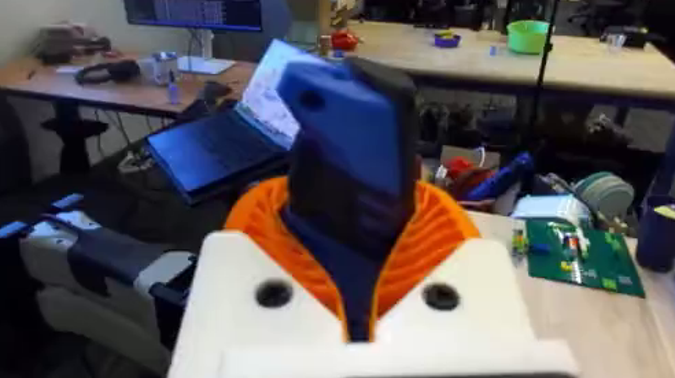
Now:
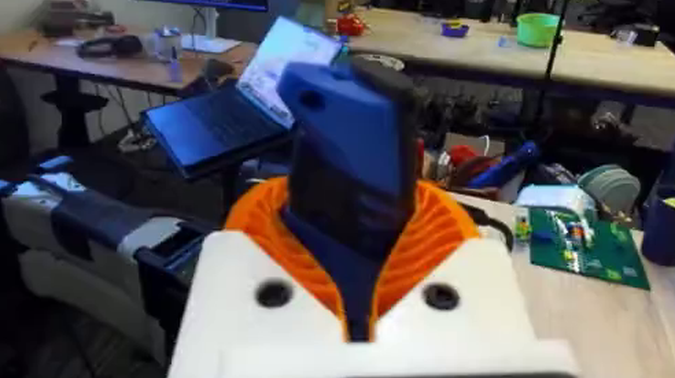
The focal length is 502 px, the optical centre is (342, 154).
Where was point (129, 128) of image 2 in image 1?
[128, 149]
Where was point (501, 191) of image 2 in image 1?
[497, 203]
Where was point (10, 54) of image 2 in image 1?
[10, 83]
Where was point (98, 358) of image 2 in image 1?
out of view
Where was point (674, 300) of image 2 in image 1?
[668, 307]
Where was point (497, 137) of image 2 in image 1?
[492, 148]
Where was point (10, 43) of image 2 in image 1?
[9, 72]
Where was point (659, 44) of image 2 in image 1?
[648, 45]
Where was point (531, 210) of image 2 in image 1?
[528, 221]
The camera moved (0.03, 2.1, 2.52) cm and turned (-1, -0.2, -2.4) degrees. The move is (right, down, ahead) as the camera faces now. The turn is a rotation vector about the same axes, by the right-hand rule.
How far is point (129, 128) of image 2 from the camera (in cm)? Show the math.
In image 1: (128, 149)
Lens distortion: small
Corrected for the turn = (128, 149) rotated by (1, 0.2, 2.4) degrees = (131, 131)
Shift in y = 131 − 128 = 3 px, too small to triangulate
Depth ≈ 299.8 cm
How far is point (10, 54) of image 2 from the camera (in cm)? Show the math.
In image 1: (10, 83)
Lens distortion: small
Corrected for the turn = (10, 83) rotated by (1, 0.2, 2.4) degrees = (15, 60)
Shift in y = 60 − 54 = 6 px, too small to triangulate
Depth ≈ 191.2 cm
